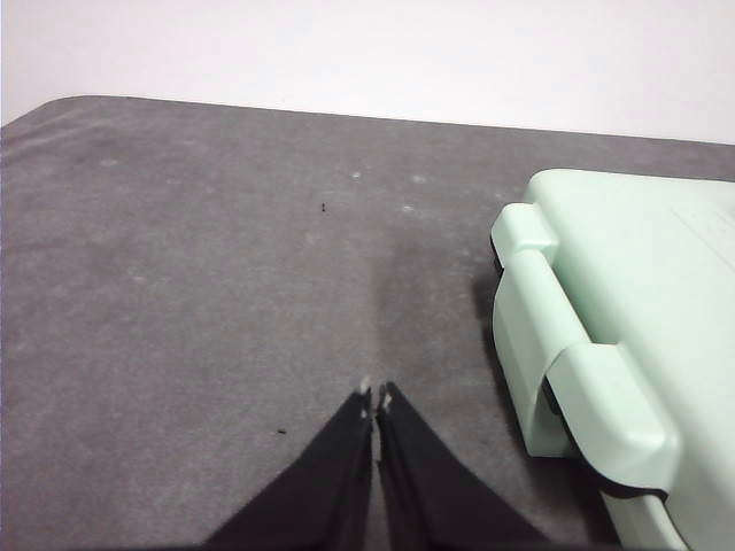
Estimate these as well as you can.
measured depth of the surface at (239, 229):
16in
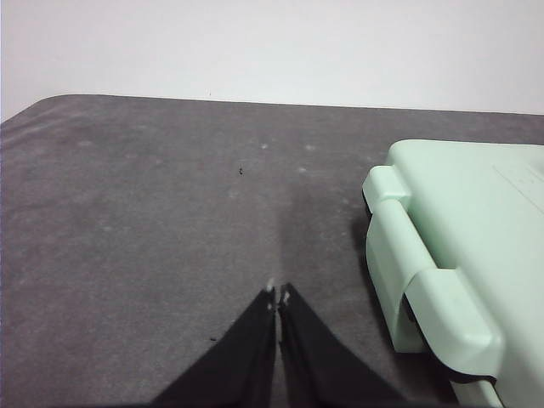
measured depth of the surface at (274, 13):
24in
